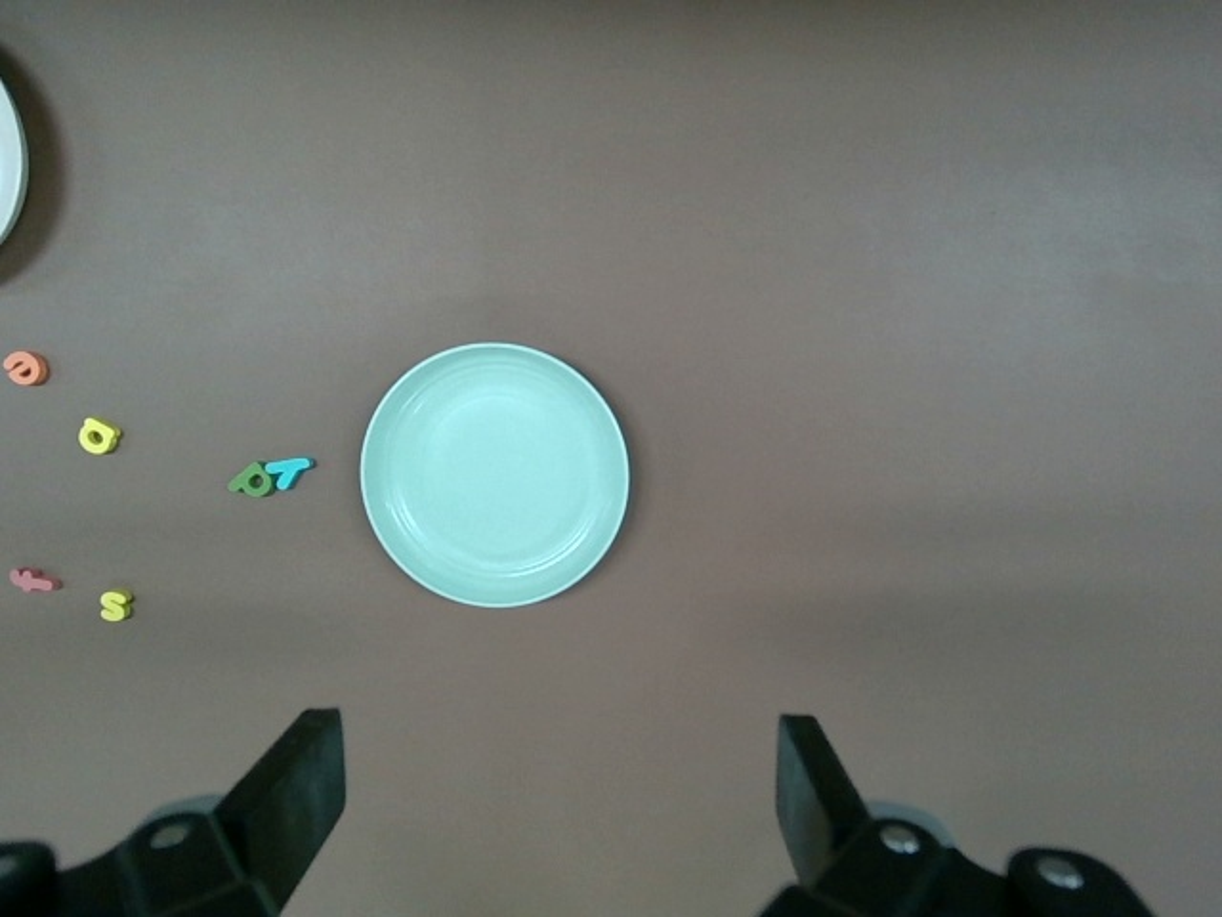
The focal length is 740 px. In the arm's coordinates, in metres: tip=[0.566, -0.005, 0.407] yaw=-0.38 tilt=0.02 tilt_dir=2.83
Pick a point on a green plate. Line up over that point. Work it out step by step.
Green plate: pixel (495, 474)
Where the gripper would land: (608, 480)
Gap right in the image ~ -0.087 m
Gap up in the image ~ 0.003 m
Image right, in the arm's axes = (cos(yaw), sin(yaw)) = (cos(-0.38), sin(-0.38)) = (0.929, -0.371)
Image up, in the arm's axes = (-sin(yaw), cos(yaw)) = (0.371, 0.929)
Move = gap right * image right + gap up * image up = -0.087 * (0.929, -0.371) + 0.003 * (0.371, 0.929) = (-0.080, 0.035) m
New position = tip + move = (0.566, -0.005) + (-0.080, 0.035) = (0.486, 0.030) m
Length of the move = sqrt((-0.080)**2 + 0.035**2) = 0.087 m
Lined up before moving (within 0.02 m)? 0.087 >= 0.02, so no
